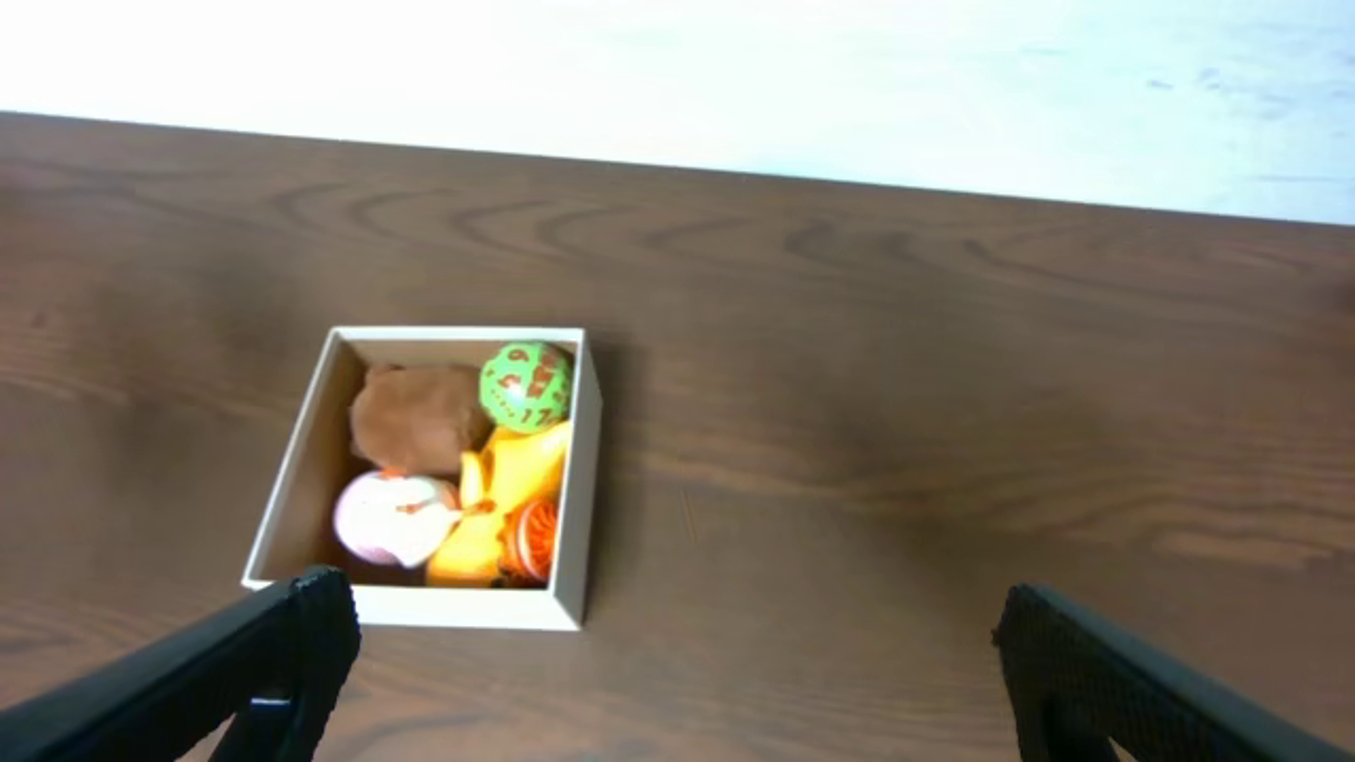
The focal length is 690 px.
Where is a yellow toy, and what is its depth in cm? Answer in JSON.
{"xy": [515, 468], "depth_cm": 47.0}
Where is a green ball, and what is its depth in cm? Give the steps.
Pixel: (524, 377)
Endpoints: (479, 388), (570, 388)
Size in pixels = 570 - 479 = 91 px
Actual size ≈ 6.2 cm
Distance from the camera = focal length × actual size / size in pixels = 690 × 6.2 / 91 = 47.0 cm
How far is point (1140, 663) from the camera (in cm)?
7.0
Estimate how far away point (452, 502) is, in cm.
45.1
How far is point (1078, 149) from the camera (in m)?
0.617
